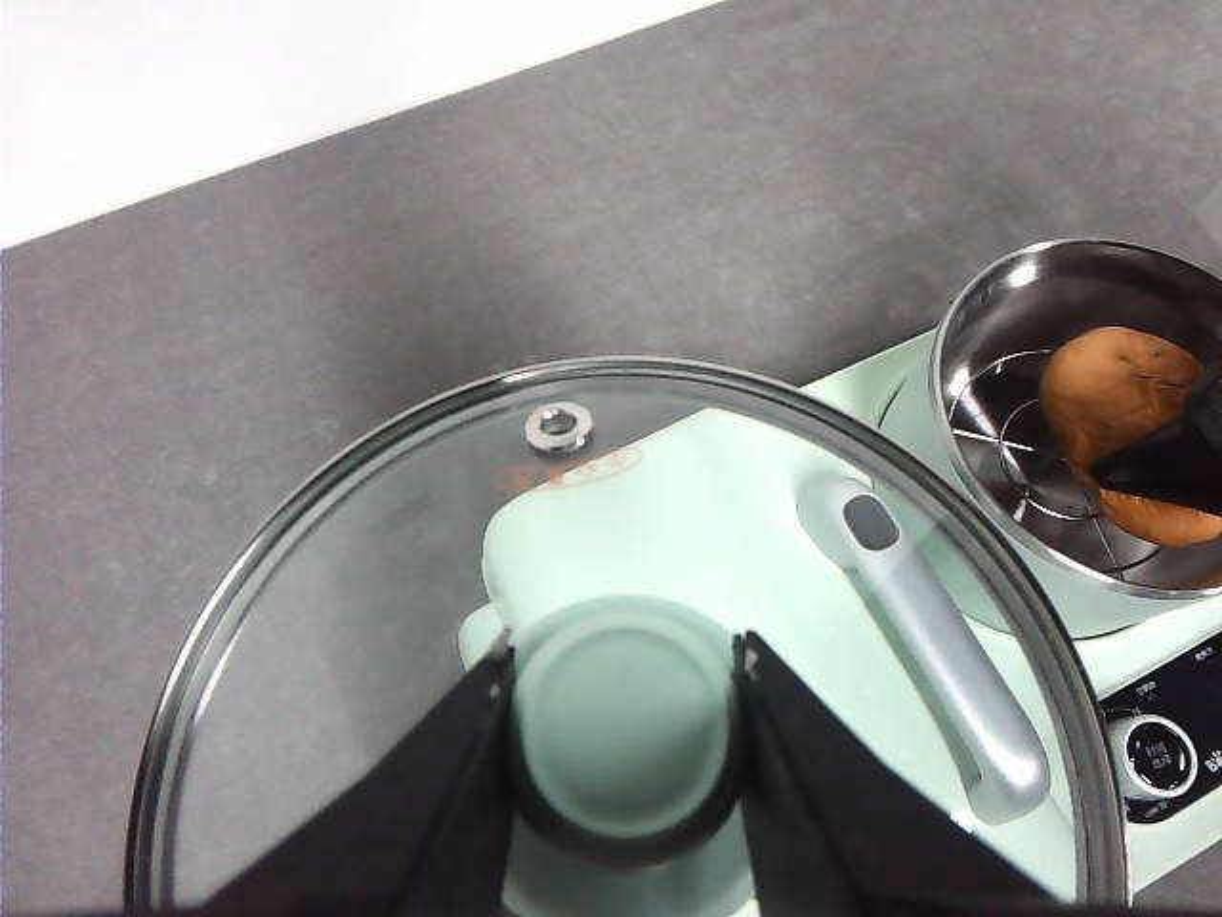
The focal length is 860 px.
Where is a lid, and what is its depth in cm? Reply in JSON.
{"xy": [613, 516], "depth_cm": 26.5}
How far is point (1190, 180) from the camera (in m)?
0.573
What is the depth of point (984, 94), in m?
0.598
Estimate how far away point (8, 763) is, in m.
0.412
